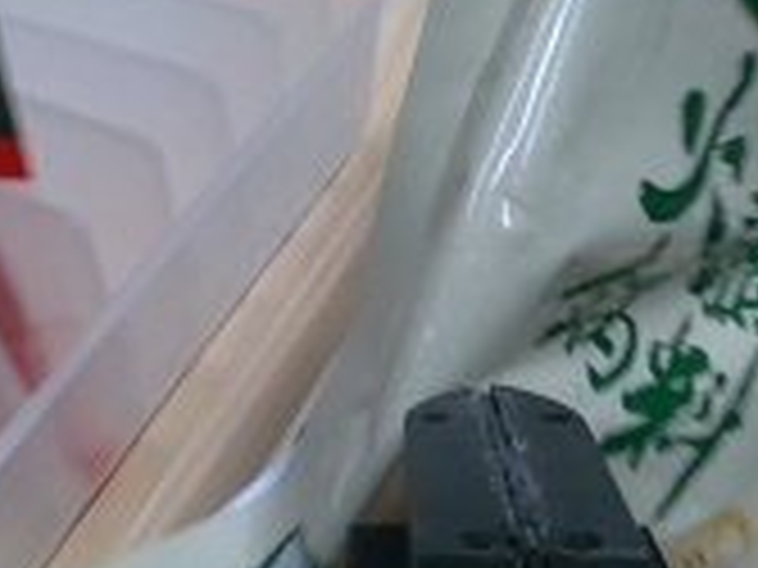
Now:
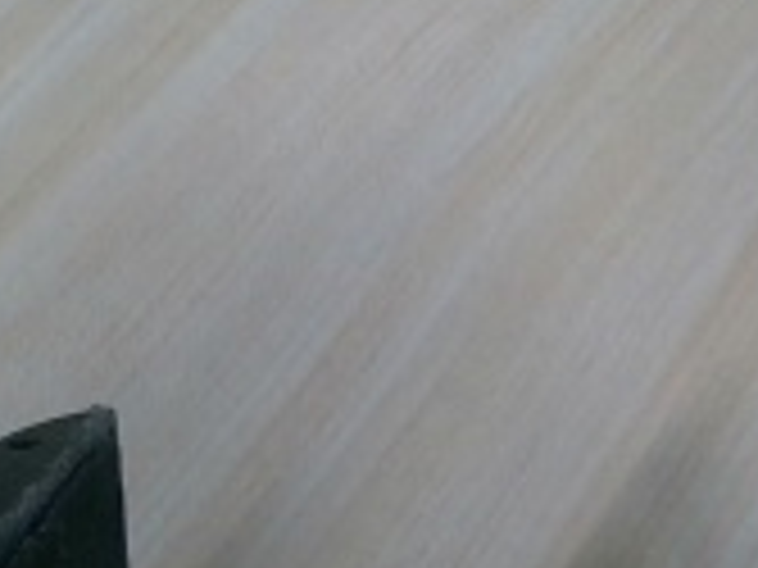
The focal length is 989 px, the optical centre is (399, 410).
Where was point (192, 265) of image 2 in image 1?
out of view
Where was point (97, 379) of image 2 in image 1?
out of view
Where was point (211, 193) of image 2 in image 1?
out of view
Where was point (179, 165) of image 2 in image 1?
out of view
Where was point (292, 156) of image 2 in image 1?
out of view
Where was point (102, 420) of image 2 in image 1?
on the gripper
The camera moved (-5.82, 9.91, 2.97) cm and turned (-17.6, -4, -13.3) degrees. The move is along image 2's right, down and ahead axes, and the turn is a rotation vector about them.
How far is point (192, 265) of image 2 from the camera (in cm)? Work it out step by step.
Same point in image 1: out of view, so can't triangulate
Estimated depth ≈ 13.4 cm
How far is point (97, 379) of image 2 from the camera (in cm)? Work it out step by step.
Same point in image 1: out of view, so can't triangulate
Estimated depth ≈ 12.8 cm
